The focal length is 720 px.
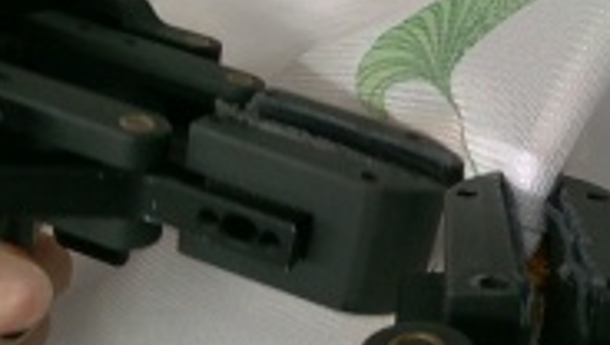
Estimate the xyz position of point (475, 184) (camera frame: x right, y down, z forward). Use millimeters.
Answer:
(26, 2, 106)

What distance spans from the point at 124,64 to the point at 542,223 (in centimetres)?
9.0

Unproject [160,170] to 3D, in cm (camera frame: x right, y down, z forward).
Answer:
(-2.4, 0.0, 13.0)

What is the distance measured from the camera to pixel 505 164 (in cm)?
11.2

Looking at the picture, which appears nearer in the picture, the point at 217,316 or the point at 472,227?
the point at 472,227

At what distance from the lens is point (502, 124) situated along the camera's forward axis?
118 millimetres

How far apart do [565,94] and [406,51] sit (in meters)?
0.04

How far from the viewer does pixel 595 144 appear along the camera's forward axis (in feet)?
0.50

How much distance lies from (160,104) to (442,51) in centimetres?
5.7

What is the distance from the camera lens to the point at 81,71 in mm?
156

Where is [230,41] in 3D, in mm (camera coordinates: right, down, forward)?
(-20, -37, 215)

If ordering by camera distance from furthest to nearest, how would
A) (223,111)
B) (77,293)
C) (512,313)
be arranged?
(77,293), (223,111), (512,313)

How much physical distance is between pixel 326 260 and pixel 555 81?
49 mm

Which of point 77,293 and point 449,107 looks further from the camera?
point 77,293

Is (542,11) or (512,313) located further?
(542,11)

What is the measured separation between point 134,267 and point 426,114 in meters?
0.11

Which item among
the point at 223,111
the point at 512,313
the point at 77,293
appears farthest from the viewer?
the point at 77,293

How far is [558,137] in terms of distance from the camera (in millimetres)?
112

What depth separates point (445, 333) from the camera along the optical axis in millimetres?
73

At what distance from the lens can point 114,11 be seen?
0.538ft

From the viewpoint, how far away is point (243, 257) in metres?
0.13

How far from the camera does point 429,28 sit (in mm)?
147

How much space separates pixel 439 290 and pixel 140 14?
0.11 m
